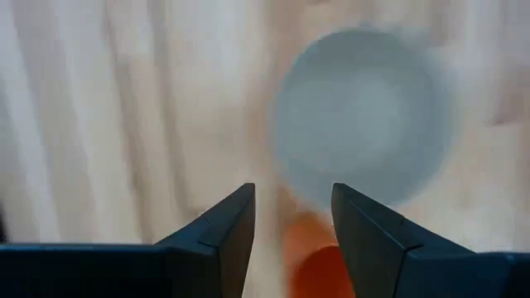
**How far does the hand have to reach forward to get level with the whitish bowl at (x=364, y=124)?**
18.8cm

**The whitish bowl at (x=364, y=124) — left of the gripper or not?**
no

